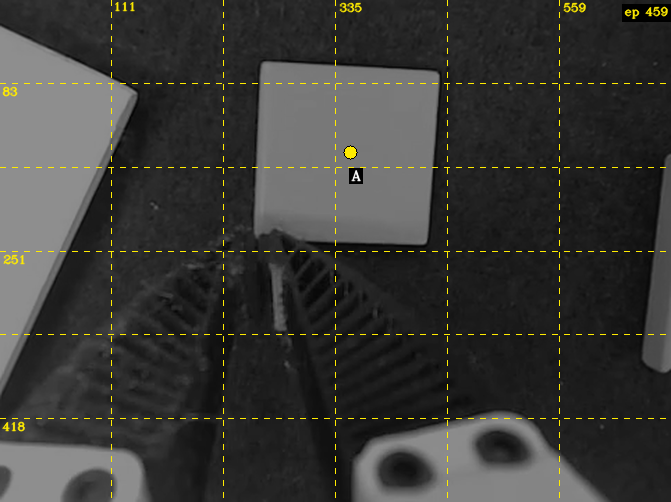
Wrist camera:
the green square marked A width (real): 37 millimetres
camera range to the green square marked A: 128 millimetres
